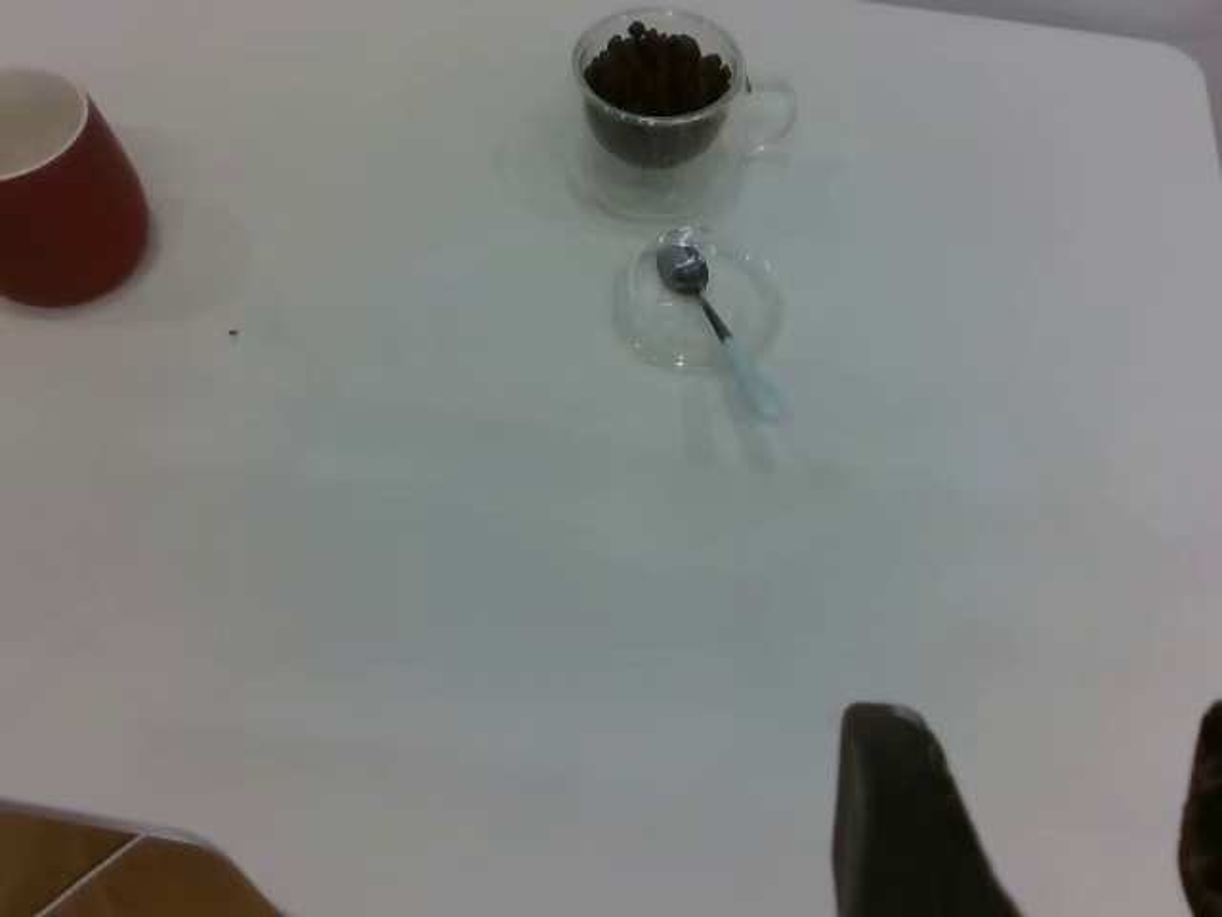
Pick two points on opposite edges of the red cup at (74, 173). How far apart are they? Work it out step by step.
Real size ≈ 10.4 cm
Edge pixels: (74, 83), (74, 304)
Size in the image = 304 − 83 = 221 px
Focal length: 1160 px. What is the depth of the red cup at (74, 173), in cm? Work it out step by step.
Distance from the camera = focal length × real size ÷ size in the image = 1160 × 10.4 ÷ 221 = 54.6 cm
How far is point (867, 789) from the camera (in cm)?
10.4
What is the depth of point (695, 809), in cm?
45.7
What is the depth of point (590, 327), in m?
0.58
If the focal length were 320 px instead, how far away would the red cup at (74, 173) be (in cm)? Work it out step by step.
Distance from the camera = focal length × real size ÷ size in the image = 320 × 10.4 ÷ 221 = 15.1 cm
